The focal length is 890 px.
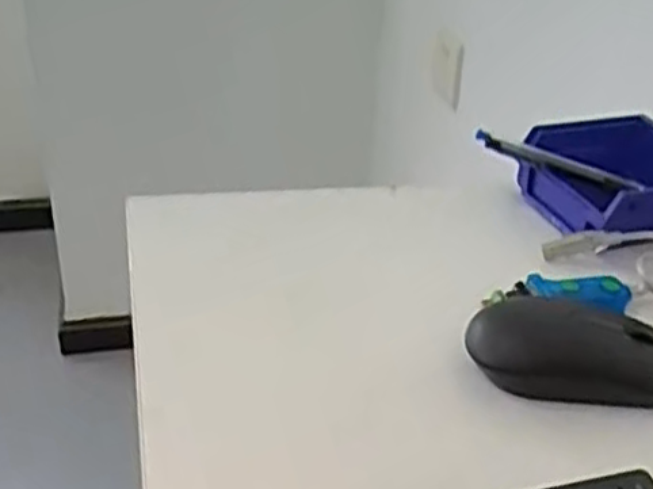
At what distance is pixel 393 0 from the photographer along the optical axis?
1150mm

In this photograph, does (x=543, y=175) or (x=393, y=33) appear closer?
(x=543, y=175)

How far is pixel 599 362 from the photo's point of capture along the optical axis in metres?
0.44

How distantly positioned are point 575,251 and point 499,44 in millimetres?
585

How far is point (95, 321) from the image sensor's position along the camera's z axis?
1532 millimetres

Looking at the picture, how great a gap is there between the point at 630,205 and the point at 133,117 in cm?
56.3

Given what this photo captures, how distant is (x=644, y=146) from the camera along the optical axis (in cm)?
64.8

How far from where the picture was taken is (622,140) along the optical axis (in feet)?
2.11

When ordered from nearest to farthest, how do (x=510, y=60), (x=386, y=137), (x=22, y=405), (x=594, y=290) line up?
1. (x=594, y=290)
2. (x=510, y=60)
3. (x=386, y=137)
4. (x=22, y=405)

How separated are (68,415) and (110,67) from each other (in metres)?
1.05

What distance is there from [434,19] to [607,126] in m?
0.49

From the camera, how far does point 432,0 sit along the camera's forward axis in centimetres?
106.1

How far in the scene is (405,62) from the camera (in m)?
1.21

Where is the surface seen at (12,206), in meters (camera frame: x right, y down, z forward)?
(-0.627, -0.076, 1.785)

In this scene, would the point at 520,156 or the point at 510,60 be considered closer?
the point at 520,156

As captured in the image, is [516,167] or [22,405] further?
[22,405]

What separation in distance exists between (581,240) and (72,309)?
3.803 feet

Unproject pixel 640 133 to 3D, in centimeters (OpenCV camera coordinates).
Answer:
(23.0, -8.1, 64.3)

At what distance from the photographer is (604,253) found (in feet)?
1.80

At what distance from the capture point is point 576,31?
3.542 feet

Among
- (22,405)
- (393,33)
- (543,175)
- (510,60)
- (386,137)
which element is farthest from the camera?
(22,405)

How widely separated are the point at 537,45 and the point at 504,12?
61mm

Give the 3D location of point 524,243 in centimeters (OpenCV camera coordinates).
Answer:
(14.8, -0.1, 65.7)
